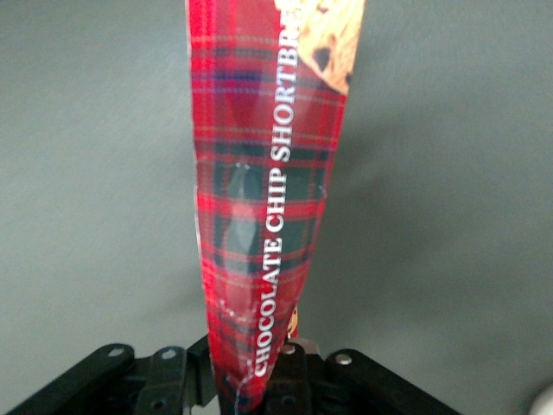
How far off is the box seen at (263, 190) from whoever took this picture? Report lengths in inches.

3 inches

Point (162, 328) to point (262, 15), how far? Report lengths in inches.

8 inches

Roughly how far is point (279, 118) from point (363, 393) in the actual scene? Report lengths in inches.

3 inches

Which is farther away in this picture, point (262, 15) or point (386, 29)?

Point (386, 29)

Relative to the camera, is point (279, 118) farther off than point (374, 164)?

No

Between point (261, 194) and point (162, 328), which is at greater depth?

Point (162, 328)

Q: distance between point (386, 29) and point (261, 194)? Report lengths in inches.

5 inches

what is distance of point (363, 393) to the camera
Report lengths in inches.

4 inches

